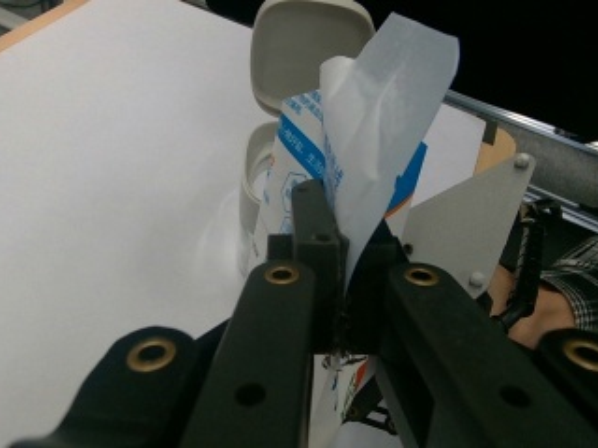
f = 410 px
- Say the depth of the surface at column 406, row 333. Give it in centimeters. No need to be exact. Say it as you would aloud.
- Seven centimetres.
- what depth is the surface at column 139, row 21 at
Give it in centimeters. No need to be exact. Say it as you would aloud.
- Forty-nine centimetres.
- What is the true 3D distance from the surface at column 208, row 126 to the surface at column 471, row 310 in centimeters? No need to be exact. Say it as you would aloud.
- Thirty-eight centimetres.
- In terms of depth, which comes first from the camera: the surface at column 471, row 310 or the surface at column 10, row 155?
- The surface at column 471, row 310.
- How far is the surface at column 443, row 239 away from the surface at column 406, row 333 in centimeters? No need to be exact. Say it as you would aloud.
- Eleven centimetres.
